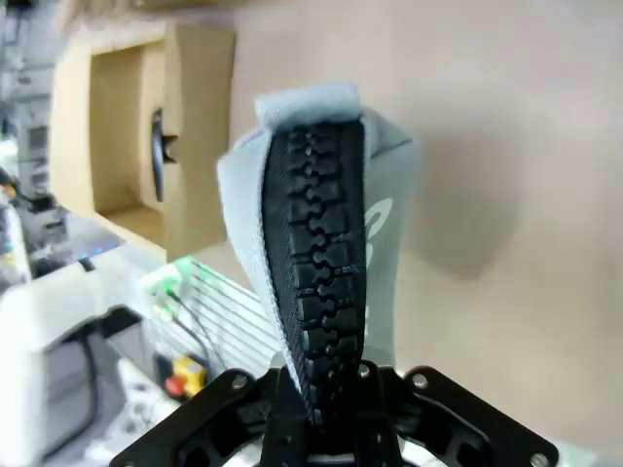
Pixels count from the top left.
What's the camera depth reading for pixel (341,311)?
0.084 m.
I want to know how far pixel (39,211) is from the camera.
1.625 m.
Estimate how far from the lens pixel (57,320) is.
0.504 m.
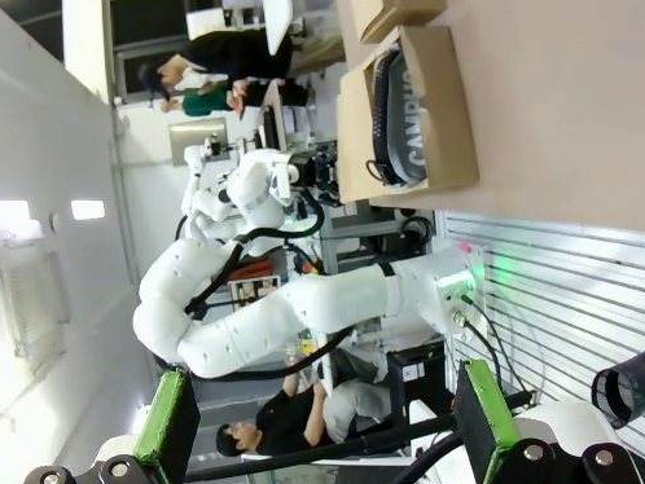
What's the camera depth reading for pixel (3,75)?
2.759 m.
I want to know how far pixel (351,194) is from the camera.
1.013 m.
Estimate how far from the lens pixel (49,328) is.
3.075 m.
